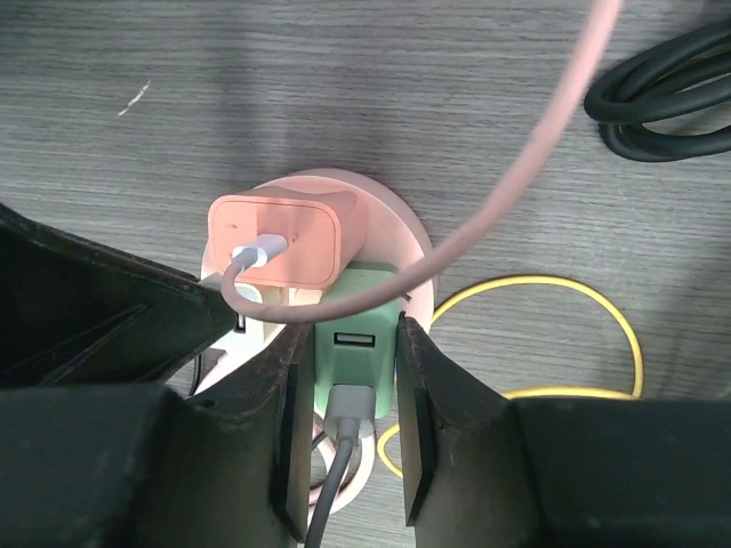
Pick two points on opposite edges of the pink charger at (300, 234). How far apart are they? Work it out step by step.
Real size ≈ 5.2 cm
Endpoints: (209, 234), (364, 234)
Size in pixels = 364 − 209 = 155 px
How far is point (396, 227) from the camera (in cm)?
17.3
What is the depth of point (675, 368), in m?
0.20
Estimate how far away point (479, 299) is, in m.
0.21
